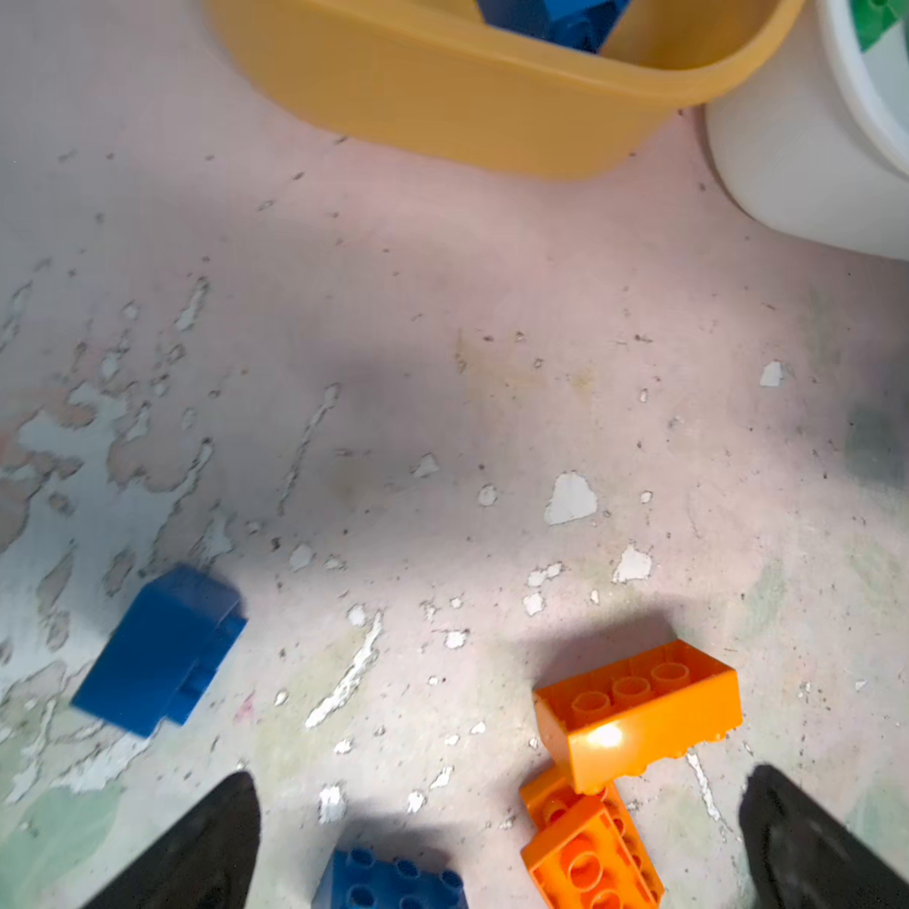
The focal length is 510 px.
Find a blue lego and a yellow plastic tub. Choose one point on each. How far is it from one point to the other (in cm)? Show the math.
Blue lego: at (181, 626), depth: about 12.8 cm
Yellow plastic tub: at (404, 73), depth: about 11.8 cm
Offset across the image: about 13.5 cm
Depth offset = 12.8 - 11.8 = 1.0 cm
Distance = sqrt(offset across the image^2 + depth offset^2) = sqrt(13.5^2 + 1.0^2) = 13.5 cm
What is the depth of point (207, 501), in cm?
15.6
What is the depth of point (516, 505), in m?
0.183
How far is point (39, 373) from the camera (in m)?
0.143
